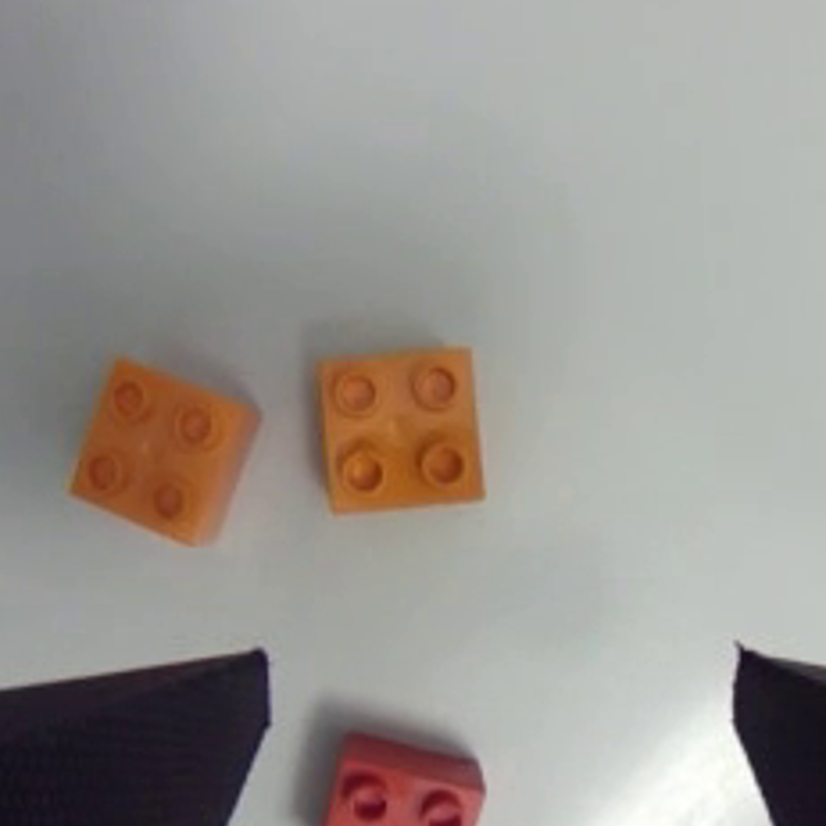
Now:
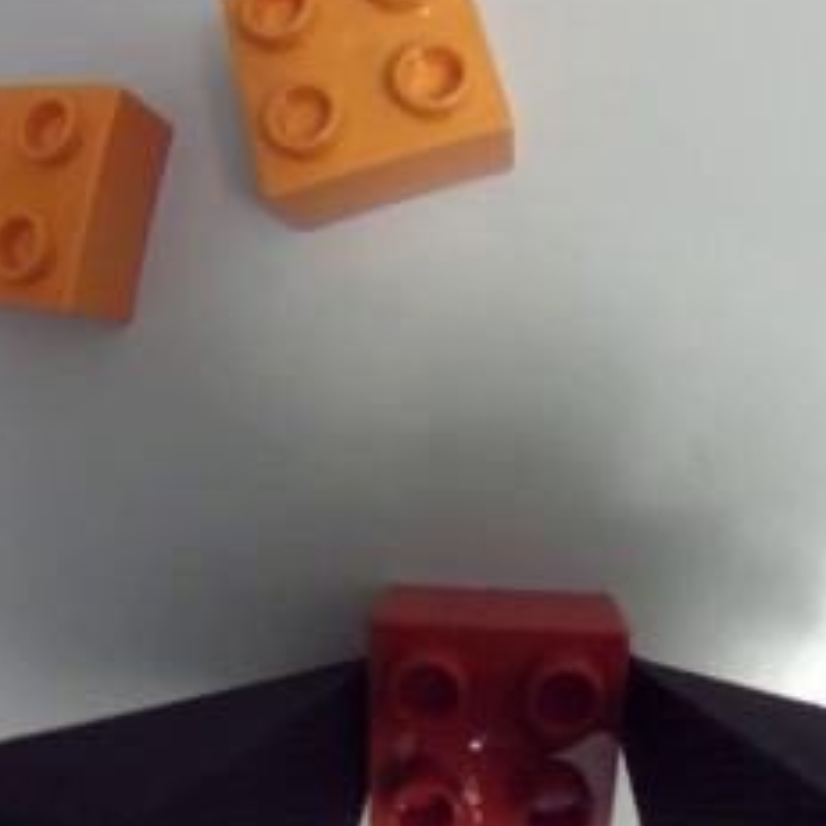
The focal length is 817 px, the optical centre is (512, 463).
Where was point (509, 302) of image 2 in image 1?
[461, 583]
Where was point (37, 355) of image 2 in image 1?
[145, 545]
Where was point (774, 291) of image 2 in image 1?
[623, 599]
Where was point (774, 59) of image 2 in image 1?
[659, 446]
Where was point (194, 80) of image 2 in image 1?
[282, 385]
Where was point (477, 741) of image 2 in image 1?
out of view
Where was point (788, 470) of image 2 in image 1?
[611, 705]
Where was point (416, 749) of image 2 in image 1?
out of view
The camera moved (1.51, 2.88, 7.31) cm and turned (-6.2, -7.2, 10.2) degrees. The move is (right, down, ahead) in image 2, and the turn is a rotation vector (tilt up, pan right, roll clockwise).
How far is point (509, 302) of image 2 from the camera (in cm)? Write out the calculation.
In image 1: (461, 583)
Lens distortion: small
Without the rotation = (461, 583) rotated by (6.2, 7.2, -10.2) degrees = (577, 492)
Shift in y = 492 − 302 = 190 px
Pixels from centre = 492 − 463 = 29 px
Depth = (focal length × move down − pixels from centre × move ahead) / shift = (817 × 2.88 − 29 × 7.31) / 190 = (2352.96 − 211.99) / 190 = 2140.97 / 190 = 11.3 cm
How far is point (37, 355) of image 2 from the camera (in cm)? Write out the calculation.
In image 1: (145, 545)
Lens distortion: too large to triangulate
Depth by eye ≈ 11.1 cm
